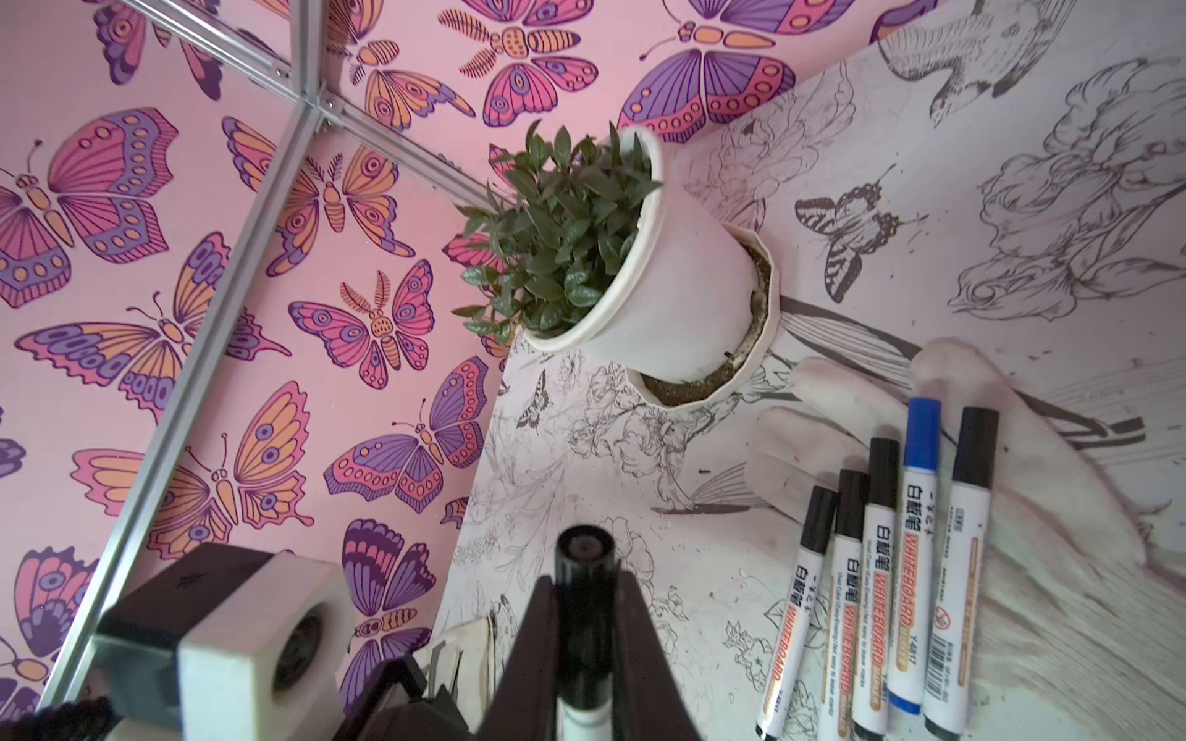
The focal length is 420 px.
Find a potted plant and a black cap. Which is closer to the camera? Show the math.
Potted plant: at (627, 276), depth: about 24.9 cm
Black cap: at (978, 425), depth: about 19.3 cm
Compare the depths: 19.3 < 24.9
Answer: black cap
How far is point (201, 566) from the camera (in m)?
0.111
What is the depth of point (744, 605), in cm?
27.9
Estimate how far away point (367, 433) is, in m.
0.659
